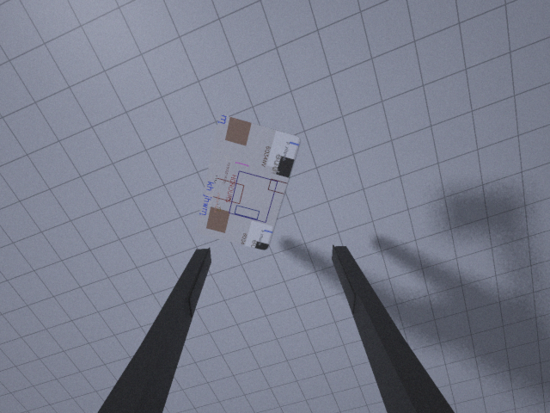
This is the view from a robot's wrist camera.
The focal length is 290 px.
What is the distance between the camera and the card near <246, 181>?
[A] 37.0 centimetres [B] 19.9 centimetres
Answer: B
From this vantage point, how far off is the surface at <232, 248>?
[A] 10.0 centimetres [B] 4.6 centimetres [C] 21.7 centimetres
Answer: C
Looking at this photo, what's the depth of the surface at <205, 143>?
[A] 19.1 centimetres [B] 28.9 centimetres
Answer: A
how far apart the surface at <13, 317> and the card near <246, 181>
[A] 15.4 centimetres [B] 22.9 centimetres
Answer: B
